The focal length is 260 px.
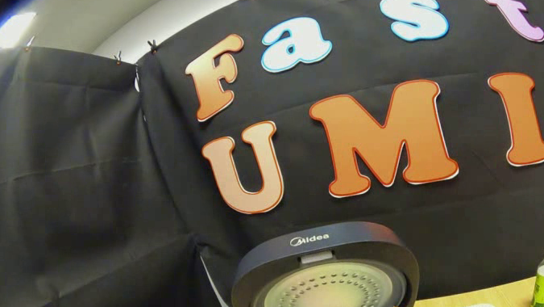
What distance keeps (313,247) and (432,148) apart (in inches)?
19.99

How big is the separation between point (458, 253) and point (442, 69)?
56.9 centimetres

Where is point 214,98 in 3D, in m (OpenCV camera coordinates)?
(-0.207, -0.226, 0.899)

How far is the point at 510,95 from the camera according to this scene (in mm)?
449

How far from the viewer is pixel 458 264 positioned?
1.648 ft

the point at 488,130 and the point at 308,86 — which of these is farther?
the point at 308,86

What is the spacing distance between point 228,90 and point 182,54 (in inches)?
14.51

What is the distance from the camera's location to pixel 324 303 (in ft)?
0.86

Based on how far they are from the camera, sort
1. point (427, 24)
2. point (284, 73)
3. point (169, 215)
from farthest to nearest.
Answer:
point (169, 215) → point (284, 73) → point (427, 24)

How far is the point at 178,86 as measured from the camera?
3.280 feet

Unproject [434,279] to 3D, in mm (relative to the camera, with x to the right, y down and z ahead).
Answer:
(455, 387, 534)

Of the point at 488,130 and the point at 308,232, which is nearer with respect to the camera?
the point at 308,232

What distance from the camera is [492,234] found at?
1.508 feet

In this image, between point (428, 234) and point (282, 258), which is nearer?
point (282, 258)

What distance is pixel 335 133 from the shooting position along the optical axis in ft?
2.18

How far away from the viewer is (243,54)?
84.9 centimetres

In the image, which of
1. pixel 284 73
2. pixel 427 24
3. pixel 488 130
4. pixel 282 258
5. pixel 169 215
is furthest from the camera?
pixel 169 215

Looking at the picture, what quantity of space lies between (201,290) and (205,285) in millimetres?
35

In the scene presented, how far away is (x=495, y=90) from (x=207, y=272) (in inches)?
49.88

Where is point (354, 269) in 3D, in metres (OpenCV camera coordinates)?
(0.085, 0.136, 0.233)

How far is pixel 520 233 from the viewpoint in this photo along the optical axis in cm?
40.9

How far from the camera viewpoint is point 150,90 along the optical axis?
1.07 m

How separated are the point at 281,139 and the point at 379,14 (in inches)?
21.08
